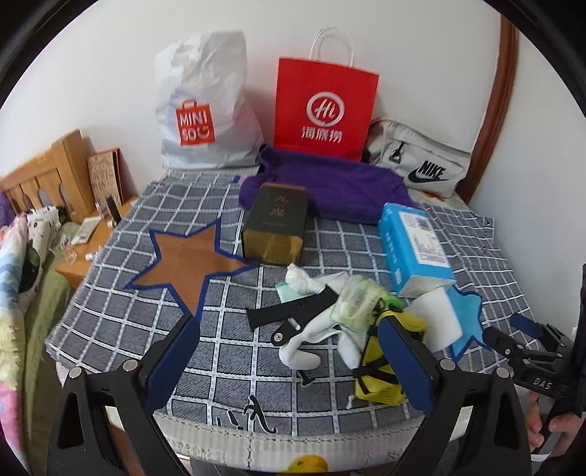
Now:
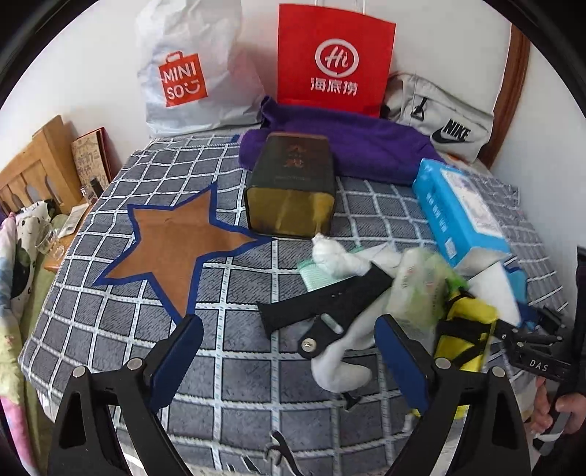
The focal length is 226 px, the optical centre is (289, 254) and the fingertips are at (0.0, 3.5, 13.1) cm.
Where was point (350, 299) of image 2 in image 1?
[308, 308]
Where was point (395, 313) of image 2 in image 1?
[336, 319]
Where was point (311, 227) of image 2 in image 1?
[288, 258]
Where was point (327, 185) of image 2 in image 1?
[300, 230]
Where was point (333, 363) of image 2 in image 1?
[292, 349]
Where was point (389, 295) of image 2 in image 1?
[334, 307]
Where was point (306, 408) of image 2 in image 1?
[274, 380]
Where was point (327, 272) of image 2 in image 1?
[294, 290]
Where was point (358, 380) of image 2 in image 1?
[310, 363]
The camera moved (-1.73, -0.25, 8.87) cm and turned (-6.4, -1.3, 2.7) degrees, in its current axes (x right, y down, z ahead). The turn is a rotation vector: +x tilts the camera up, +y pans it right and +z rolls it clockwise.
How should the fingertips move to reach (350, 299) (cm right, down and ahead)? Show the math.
Match in image 1: (308, 308)
Lens distortion: small
Without the rotation = (308, 308) rotated by (6.4, 1.3, -2.7) degrees = (315, 281)
Parallax in x = 315 - 350 = -35 px
Pixels from centre = 315 - 289 = 26 px
Depth = (focal length × move right - pixels from centre × move ahead) / parallax = (226 × (-1.73) - 26 × 8.87) / (-35) = (-390.98 - 230.62) / (-35) = -621.6 / (-35) = 17.8 cm
Right of the camera ≈ 5.0 cm
Down from the camera ≈ 3.7 cm
From the fingertips = (right, down, depth) - fingertips = (5.0, 3.7, 17.8) - (0.0, 3.5, 13.1) = (5.0, 0.2, 4.7) cm
Would the fingertips close on that exact spot? no
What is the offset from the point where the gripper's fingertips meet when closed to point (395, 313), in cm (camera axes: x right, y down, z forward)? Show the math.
Match in image 1: (336, 319)
Lens distortion: too large to triangulate
Estimated depth ≈ 14.2 cm
Right of the camera ≈ 7.5 cm
Down from the camera ≈ 4.1 cm
From the fingertips = (right, down, depth) - fingertips = (7.5, 4.1, 14.2) - (0.0, 3.5, 13.1) = (7.5, 0.6, 1.1) cm
Would the fingertips close on that exact spot? no
